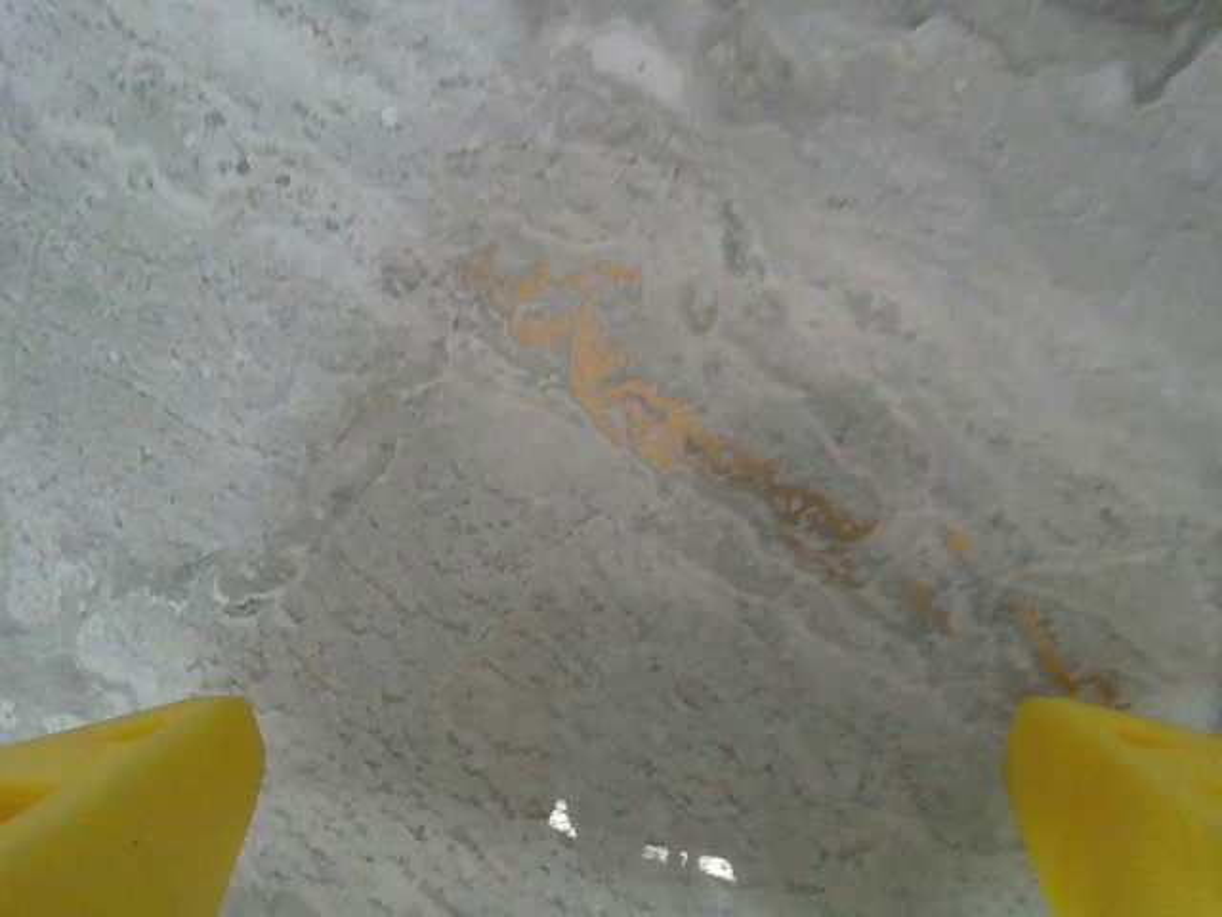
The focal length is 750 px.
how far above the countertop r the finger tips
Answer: 1.6 cm
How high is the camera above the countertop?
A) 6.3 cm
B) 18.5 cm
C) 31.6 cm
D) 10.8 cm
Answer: D)
